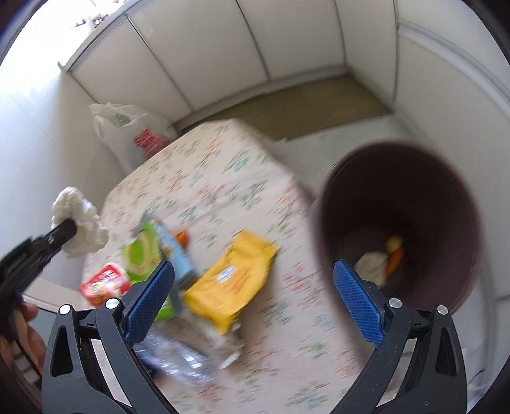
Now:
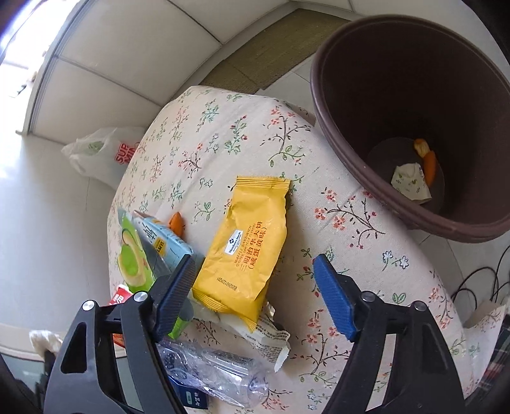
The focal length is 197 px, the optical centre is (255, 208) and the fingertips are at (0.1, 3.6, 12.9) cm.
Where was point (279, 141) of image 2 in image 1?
[281, 217]
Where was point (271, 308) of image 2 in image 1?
[237, 324]
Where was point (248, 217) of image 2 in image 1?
[241, 261]
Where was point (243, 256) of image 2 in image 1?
[229, 286]
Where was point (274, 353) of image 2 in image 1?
[226, 354]
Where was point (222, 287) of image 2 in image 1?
[208, 300]
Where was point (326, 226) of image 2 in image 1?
[288, 287]
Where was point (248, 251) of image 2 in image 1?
[234, 284]
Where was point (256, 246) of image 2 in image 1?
[241, 283]
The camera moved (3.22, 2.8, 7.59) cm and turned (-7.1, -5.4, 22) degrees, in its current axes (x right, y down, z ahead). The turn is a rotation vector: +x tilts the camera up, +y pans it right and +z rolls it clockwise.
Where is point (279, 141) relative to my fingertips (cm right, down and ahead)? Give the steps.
Match in image 1: (281, 217)
Lens distortion: too large to triangulate
Estimated depth ≈ 19.0 cm
Right of the camera ≈ 2.5 cm
Down from the camera ≈ -6.8 cm
From the fingertips = (right, down, depth) - fingertips = (2.5, -6.8, 19.0) - (0.1, 3.6, 12.9) = (2.4, -10.4, 6.1) cm
Between the fingers? no
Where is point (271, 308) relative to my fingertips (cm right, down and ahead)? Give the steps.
Match in image 1: (237, 324)
Lens distortion: too large to triangulate
Estimated depth ≈ 14.1 cm
Right of the camera ≈ 1.3 cm
Down from the camera ≈ 7.9 cm
From the fingertips = (right, down, depth) - fingertips = (1.3, 7.9, 14.1) - (0.1, 3.6, 12.9) = (1.2, 4.3, 1.2) cm
Between the fingers? no
